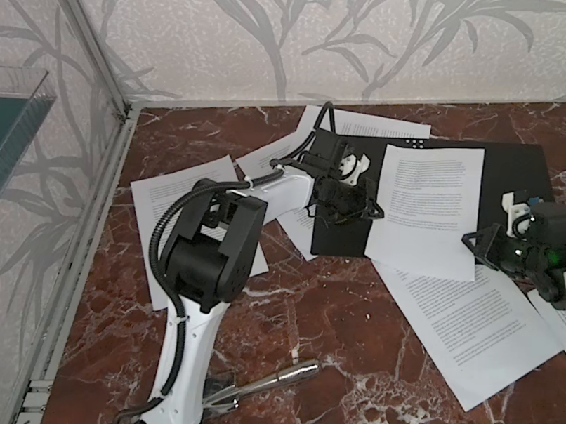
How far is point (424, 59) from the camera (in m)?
1.192
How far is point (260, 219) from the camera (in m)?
0.618
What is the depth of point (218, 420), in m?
0.804
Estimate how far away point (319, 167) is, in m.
0.859
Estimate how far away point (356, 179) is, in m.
0.964
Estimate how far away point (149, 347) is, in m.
0.876
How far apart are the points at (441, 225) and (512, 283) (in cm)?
16.7
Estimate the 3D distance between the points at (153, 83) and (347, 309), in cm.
70.9
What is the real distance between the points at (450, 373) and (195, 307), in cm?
46.9
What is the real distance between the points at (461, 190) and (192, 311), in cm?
61.8
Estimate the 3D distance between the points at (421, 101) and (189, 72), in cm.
56.0
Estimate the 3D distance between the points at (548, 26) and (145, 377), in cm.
104.3
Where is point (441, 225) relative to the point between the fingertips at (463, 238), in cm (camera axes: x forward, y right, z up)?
3.7, -3.4, 1.8
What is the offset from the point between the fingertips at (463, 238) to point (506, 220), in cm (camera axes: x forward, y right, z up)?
-7.5, 5.9, 4.5
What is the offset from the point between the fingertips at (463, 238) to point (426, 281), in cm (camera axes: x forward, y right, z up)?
-2.3, -7.3, -7.6
